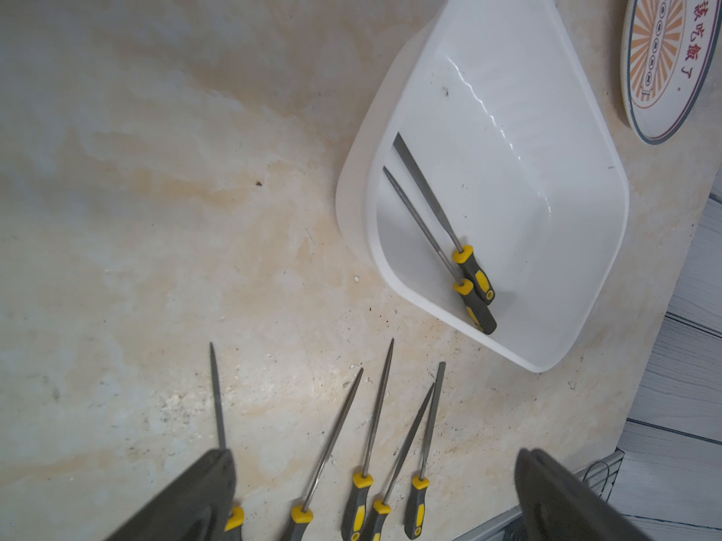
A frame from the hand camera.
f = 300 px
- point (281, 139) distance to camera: 6.7 inches
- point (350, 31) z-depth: 6.9 inches
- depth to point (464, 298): 10.0 inches
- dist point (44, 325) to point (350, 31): 8.1 inches
